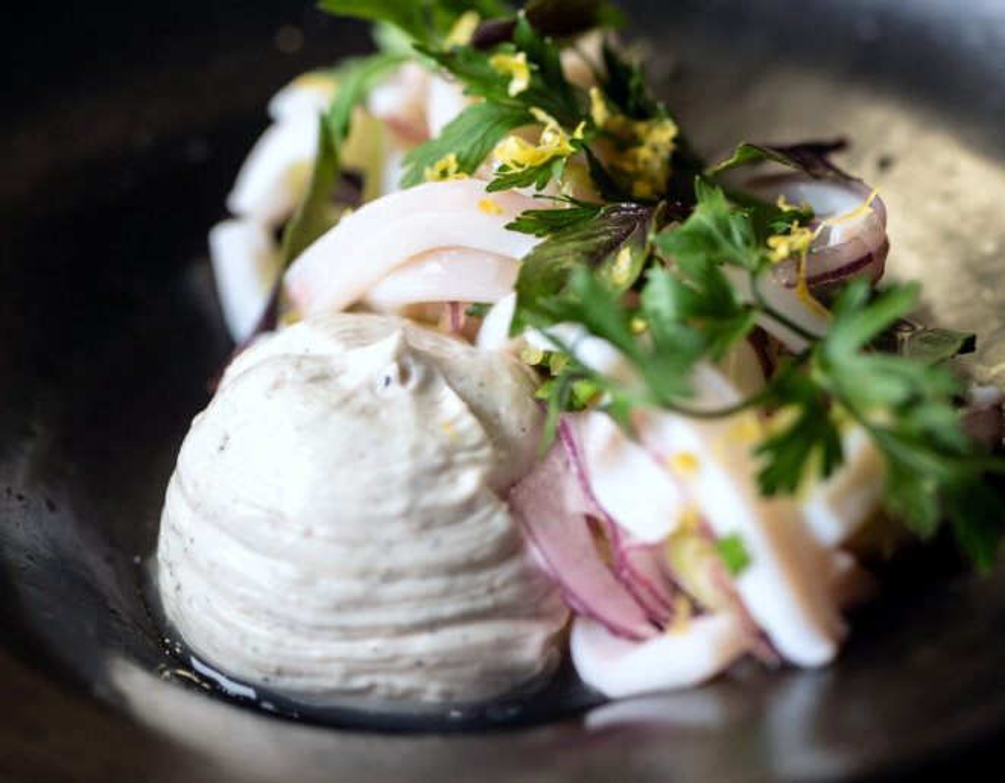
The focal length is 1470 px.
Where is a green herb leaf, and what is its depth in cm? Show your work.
Location: (791, 158)
Edges: (712, 169), (853, 177)
Size in the image = sqrt((853 - 712)**2 + (177 - 169)**2) = 141 px
Actual size ~ 2.3 cm
Distance from the camera = focal length * actual size / size in the image = 1470 * 2.3 / 141 = 24.0 cm
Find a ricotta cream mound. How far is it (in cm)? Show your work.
Location: (362, 520)
Edges: (262, 341), (462, 700)
Size in the image = sqrt((462 - 262)**2 + (700 - 341)**2) = 411 px
Actual size ~ 5.3 cm
Distance from the camera = focal length * actual size / size in the image = 1470 * 5.3 / 411 = 19.0 cm
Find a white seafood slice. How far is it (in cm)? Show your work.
Location: (754, 523)
Edges: (697, 368), (827, 660)
Size in the image = sqrt((827 - 697)**2 + (660 - 368)**2) = 320 px
Actual size ~ 3.8 cm
Distance from the camera = focal length * actual size / size in the image = 1470 * 3.8 / 320 = 17.5 cm
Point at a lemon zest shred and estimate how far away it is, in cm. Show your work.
Location: (802, 265)
Edges: (800, 300), (878, 187)
Size in the image = sqrt((878 - 800)**2 + (300 - 187)**2) = 137 px
Actual size ~ 1.8 cm
Distance from the camera = focal length * actual size / size in the image = 1470 * 1.8 / 137 = 19.3 cm
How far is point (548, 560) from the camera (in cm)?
19.0
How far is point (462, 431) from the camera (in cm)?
19.3
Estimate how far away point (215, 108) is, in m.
0.311
